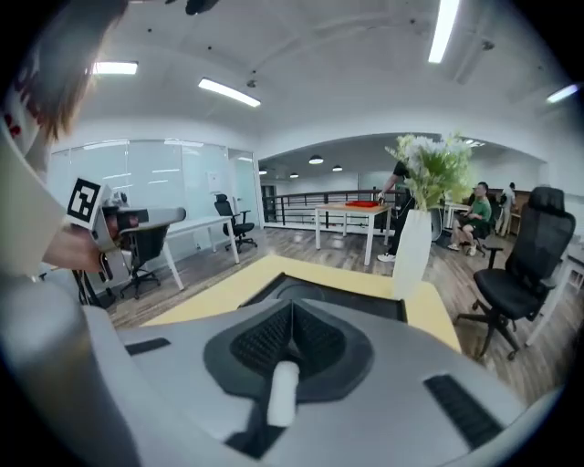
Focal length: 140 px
What is the depth value of pixel x=255, y=185? Answer in a sentence.
The depth is 3.79 m.
How far do you reckon pixel x=193, y=293 is from pixel x=216, y=203? Tell me briefly.
Looks like 1.63 m.
Of pixel x=222, y=264 and pixel x=216, y=203, is the latter farther from the camera?
Yes.
camera to pixel x=242, y=282 distance pls
Answer in a sentence.
That's 0.42 m.
